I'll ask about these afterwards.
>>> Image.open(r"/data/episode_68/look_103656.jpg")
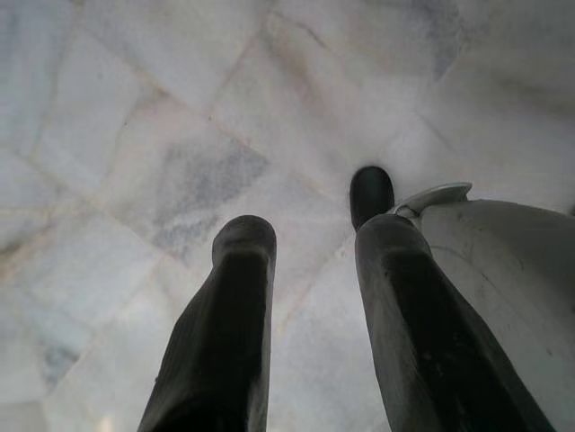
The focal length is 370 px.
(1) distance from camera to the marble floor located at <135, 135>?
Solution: 60 centimetres.
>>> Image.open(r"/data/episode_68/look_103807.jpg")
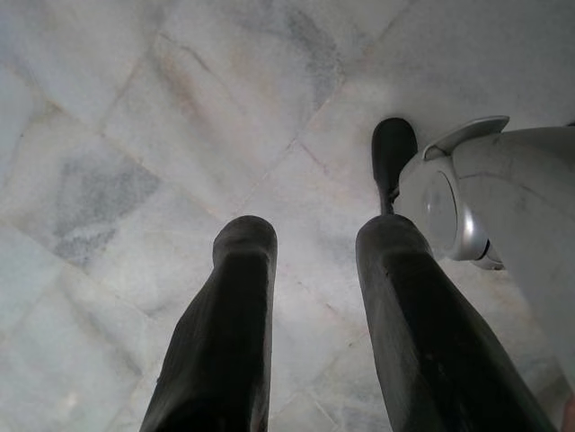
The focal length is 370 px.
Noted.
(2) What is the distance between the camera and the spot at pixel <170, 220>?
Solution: It's 62 centimetres away.
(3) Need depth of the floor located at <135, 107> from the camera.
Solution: I'd estimate 58 centimetres.
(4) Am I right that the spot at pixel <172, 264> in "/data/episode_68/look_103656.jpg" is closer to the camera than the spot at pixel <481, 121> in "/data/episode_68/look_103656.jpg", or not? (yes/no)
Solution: no
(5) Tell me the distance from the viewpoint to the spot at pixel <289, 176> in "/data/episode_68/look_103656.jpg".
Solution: I'd say 58 centimetres.
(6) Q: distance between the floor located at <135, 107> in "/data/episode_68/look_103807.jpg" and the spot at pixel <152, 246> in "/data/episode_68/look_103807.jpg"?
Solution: Looks like 23 centimetres.
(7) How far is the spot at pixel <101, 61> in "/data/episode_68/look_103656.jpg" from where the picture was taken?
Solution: 59 centimetres from the camera.
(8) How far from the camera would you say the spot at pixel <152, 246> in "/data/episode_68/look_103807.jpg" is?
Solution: Maybe 63 centimetres.
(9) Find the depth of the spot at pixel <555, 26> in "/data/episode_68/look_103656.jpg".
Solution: 50 centimetres.
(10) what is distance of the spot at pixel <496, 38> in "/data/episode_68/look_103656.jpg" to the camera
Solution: About 51 centimetres.
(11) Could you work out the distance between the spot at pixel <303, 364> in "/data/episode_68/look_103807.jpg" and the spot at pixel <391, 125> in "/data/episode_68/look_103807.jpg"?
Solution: I'd say 43 centimetres.
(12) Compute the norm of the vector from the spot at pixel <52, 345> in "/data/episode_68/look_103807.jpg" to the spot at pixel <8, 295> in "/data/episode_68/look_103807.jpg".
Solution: roughly 12 centimetres
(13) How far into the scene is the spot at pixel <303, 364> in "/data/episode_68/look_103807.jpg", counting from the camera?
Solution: It's about 65 centimetres away.
